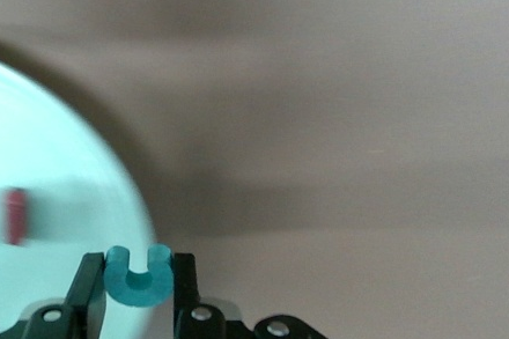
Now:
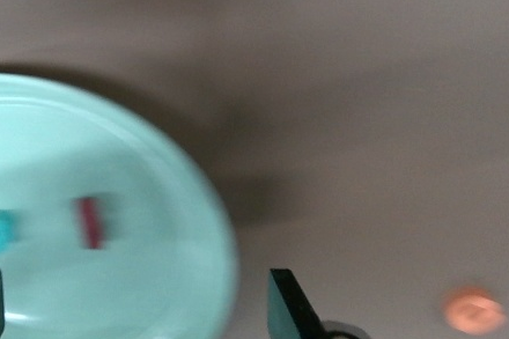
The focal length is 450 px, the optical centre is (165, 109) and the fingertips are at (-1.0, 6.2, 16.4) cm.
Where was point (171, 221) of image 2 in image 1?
[99, 233]
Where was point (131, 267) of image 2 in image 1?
[48, 270]
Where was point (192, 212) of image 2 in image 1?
[121, 226]
